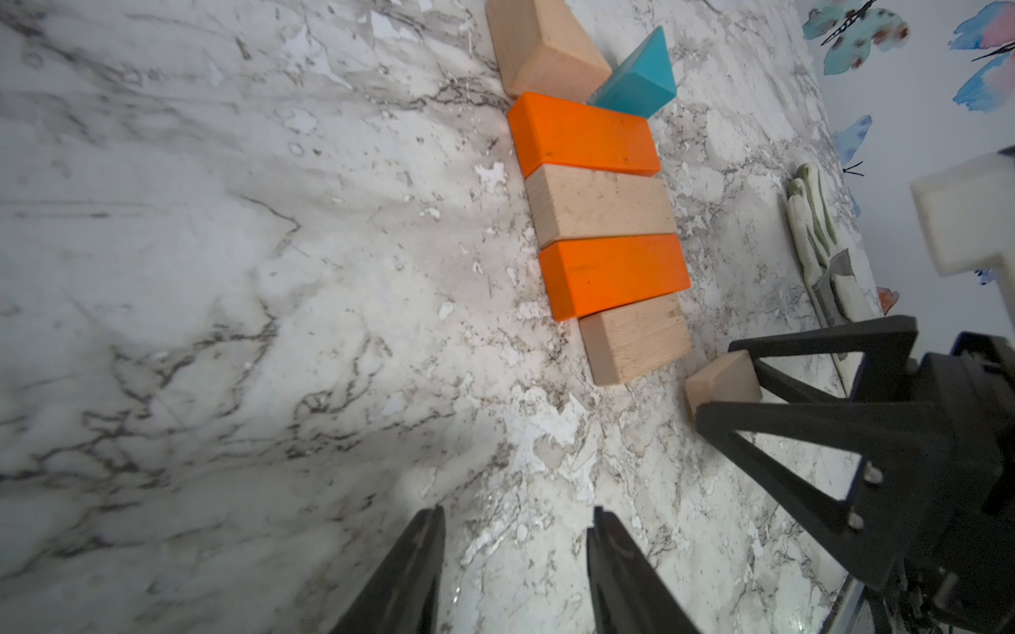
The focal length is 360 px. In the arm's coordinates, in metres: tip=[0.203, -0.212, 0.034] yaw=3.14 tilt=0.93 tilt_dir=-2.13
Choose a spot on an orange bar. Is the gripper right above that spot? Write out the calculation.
Orange bar: pixel (582, 134)
Where the gripper would land: (467, 506)
Offset right in the image ≈ 0.043 m
Offset up in the image ≈ 0.141 m
Image right, in the arm's axes = (cos(yaw), sin(yaw)) = (cos(3.14), sin(3.14)) = (-1.000, 0.002)
Image up, in the arm's axes = (-sin(yaw), cos(yaw)) = (-0.002, -1.000)
Move = offset right × image right + offset up × image up = 0.043 × (-1.000, 0.002) + 0.141 × (-0.002, -1.000) = (-0.043, -0.141) m
Goal = tip + move = (0.203, -0.212) + (-0.043, -0.141) = (0.160, -0.353) m
Distance to move = √((-0.043)² + (-0.141)²) = 0.147 m
Lined up (within 0.02 m)? 0.147 ≥ 0.02, so no
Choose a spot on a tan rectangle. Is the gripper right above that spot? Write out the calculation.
Tan rectangle: pixel (634, 344)
Where the gripper would land: (467, 506)
Offset right in the image ≈ 0.070 m
Offset up in the image ≈ 0.055 m
Image right, in the arm's axes = (cos(yaw), sin(yaw)) = (cos(3.14), sin(3.14)) = (-1.000, 0.002)
Image up, in the arm's axes = (-sin(yaw), cos(yaw)) = (-0.002, -1.000)
Move = offset right × image right + offset up × image up = 0.070 × (-1.000, 0.002) + 0.055 × (-0.002, -1.000) = (-0.070, -0.055) m
Goal = tip + move = (0.203, -0.212) + (-0.070, -0.055) = (0.133, -0.267) m
Distance to move = √((-0.070)² + (-0.055)²) = 0.089 m
Lined up (within 0.02 m)? 0.089 ≥ 0.02, so no
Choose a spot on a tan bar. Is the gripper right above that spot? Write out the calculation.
Tan bar: pixel (602, 206)
Where the gripper would land: (467, 506)
Offset right in the image ≈ 0.054 m
Offset up in the image ≈ 0.111 m
Image right, in the arm's axes = (cos(yaw), sin(yaw)) = (cos(3.14), sin(3.14)) = (-1.000, 0.002)
Image up, in the arm's axes = (-sin(yaw), cos(yaw)) = (-0.002, -1.000)
Move = offset right × image right + offset up × image up = 0.054 × (-1.000, 0.002) + 0.111 × (-0.002, -1.000) = (-0.054, -0.111) m
Goal = tip + move = (0.203, -0.212) + (-0.054, -0.111) = (0.149, -0.323) m
Distance to move = √((-0.054)² + (-0.111)²) = 0.123 m
Lined up (within 0.02 m)? 0.123 ≥ 0.02, so no
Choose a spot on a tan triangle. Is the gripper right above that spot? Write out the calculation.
Tan triangle: pixel (544, 49)
Where the gripper would land: (467, 506)
Offset right in the image ≈ 0.012 m
Offset up in the image ≈ 0.154 m
Image right, in the arm's axes = (cos(yaw), sin(yaw)) = (cos(3.14), sin(3.14)) = (-1.000, 0.002)
Image up, in the arm's axes = (-sin(yaw), cos(yaw)) = (-0.002, -1.000)
Move = offset right × image right + offset up × image up = 0.012 × (-1.000, 0.002) + 0.154 × (-0.002, -1.000) = (-0.012, -0.154) m
Goal = tip + move = (0.203, -0.212) + (-0.012, -0.154) = (0.191, -0.366) m
Distance to move = √((-0.012)² + (-0.154)²) = 0.154 m
Lined up (within 0.02 m)? 0.154 ≥ 0.02, so no
